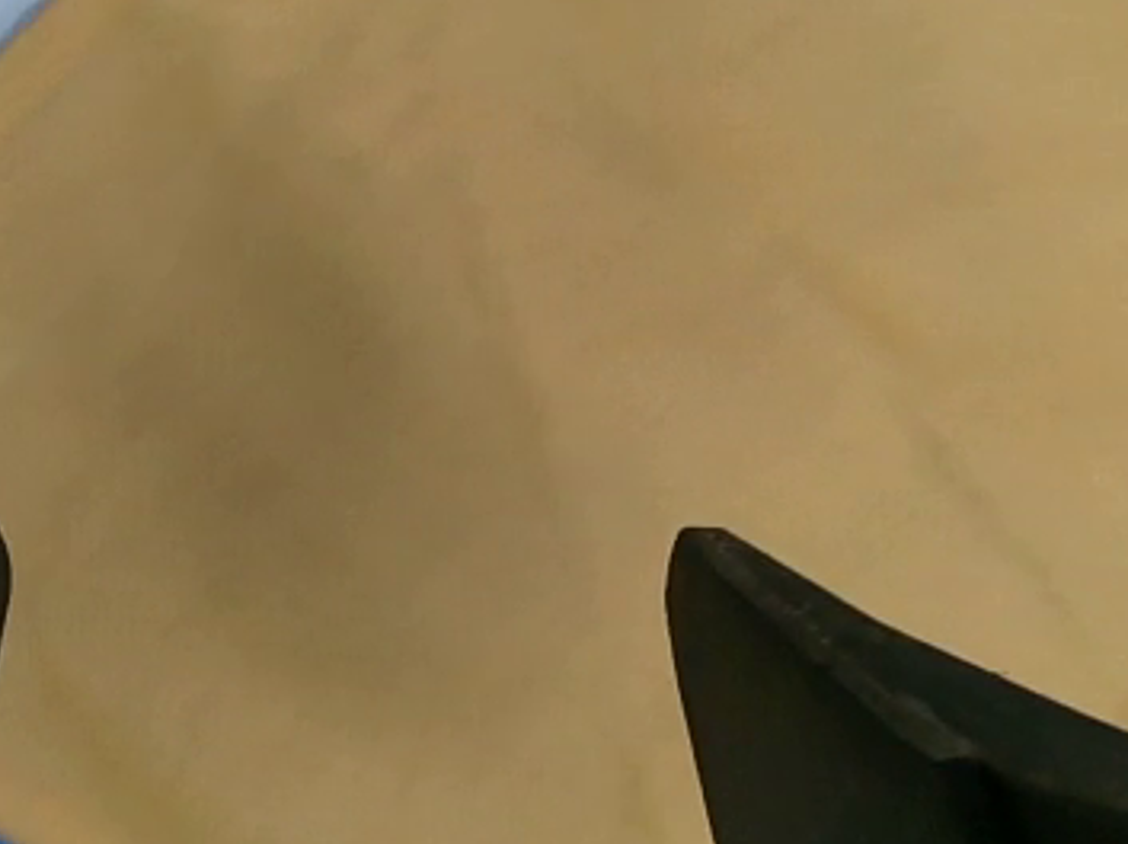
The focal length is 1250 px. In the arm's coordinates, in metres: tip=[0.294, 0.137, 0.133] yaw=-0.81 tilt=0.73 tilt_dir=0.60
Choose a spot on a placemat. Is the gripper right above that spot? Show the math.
Placemat: at (592, 257)
Where the gripper would land: (280, 400)
Error right in the image ≈ 0.066 m
Error up in the image ≈ 0.030 m
Image right, in the arm's axes = (cos(yaw), sin(yaw)) = (cos(-0.81), sin(-0.81)) = (0.689, -0.724)
Image up, in the arm's axes = (-sin(yaw), cos(yaw)) = (0.724, 0.689)
Move = error right × image right + error up × image up = 0.066 × (0.689, -0.724) + 0.030 × (0.724, 0.689) = (0.067, -0.027) m
Goal = tip + move = (0.294, 0.137) + (0.067, -0.027) = (0.361, 0.110) m
Distance to move = √(0.067² + (-0.027)²) = 0.072 m
Lined up (within 0.02 m)? 0.072 ≥ 0.02, so no
